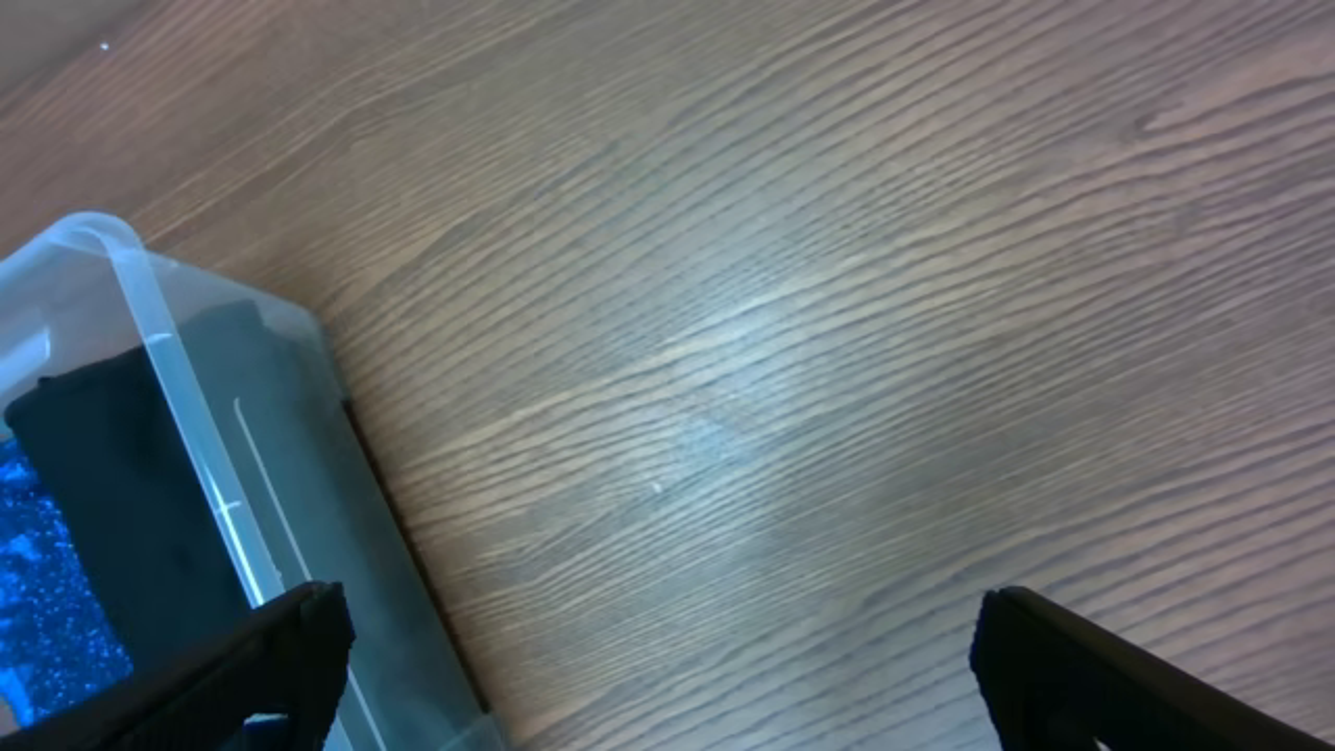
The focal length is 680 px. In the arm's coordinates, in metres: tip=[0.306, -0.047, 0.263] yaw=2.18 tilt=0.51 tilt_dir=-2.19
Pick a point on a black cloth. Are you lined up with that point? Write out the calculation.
Black cloth: at (90, 420)
Spot straight below the gripper: (756, 462)
Offset right in the image ≈ -0.331 m
Offset up in the image ≈ 0.020 m
Image right, in the arm's axes = (cos(yaw), sin(yaw)) = (cos(2.18), sin(2.18)) = (-0.572, 0.820)
Image up, in the arm's axes = (-sin(yaw), cos(yaw)) = (-0.820, -0.572)
Move = offset right × image right + offset up × image up = -0.331 × (-0.572, 0.820) + 0.020 × (-0.820, -0.572) = (0.173, -0.283) m
Target = tip + move = (0.306, -0.047) + (0.173, -0.283) = (0.479, -0.330) m
Distance to move = √(0.173² + (-0.283)²) = 0.332 m
Lined up (within 0.02 m)? 0.332 ≥ 0.02, so no
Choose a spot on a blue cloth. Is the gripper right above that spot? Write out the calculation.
Blue cloth: at (63, 653)
Spot straight below the gripper: (756, 462)
Offset right in the image ≈ -0.377 m
Offset up in the image ≈ -0.110 m
Image right, in the arm's axes = (cos(yaw), sin(yaw)) = (cos(2.18), sin(2.18)) = (-0.572, 0.820)
Image up, in the arm's axes = (-sin(yaw), cos(yaw)) = (-0.820, -0.572)
Move = offset right × image right + offset up × image up = -0.377 × (-0.572, 0.820) + (-0.110) × (-0.820, -0.572) = (0.306, -0.246) m
Target = tip + move = (0.306, -0.047) + (0.306, -0.246) = (0.612, -0.293) m
Distance to move = √(0.306² + (-0.246)²) = 0.393 m
Lined up (within 0.02 m)? 0.393 ≥ 0.02, so no
